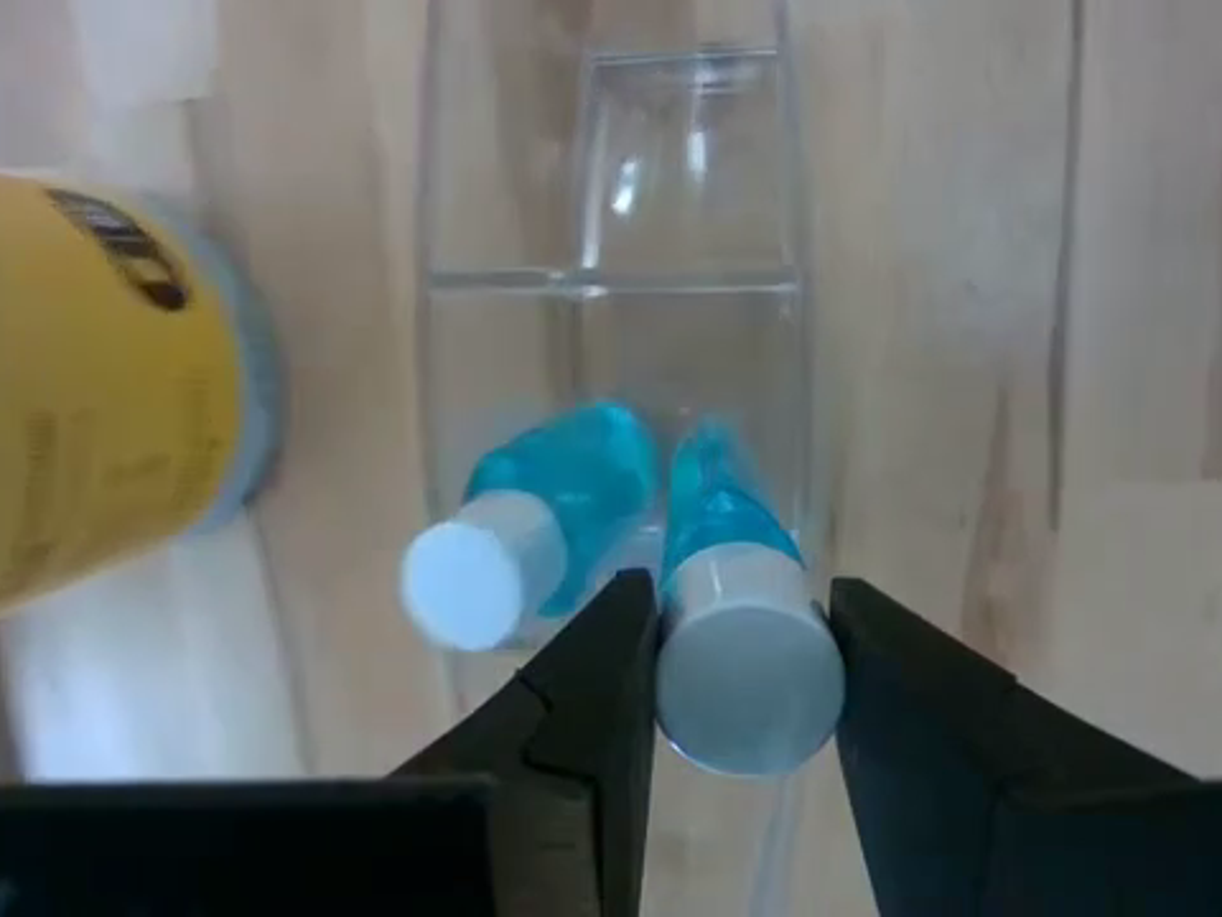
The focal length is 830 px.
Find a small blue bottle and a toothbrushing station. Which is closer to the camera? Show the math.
Small blue bottle: pixel (731, 635), depth ≈ 9.1 cm
Toothbrushing station: pixel (614, 357), depth ≈ 21.7 cm
Depths: 9.1 < 21.7
Closer to the camera: small blue bottle
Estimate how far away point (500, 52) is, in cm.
20.6
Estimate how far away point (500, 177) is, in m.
0.213
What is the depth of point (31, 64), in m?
0.231
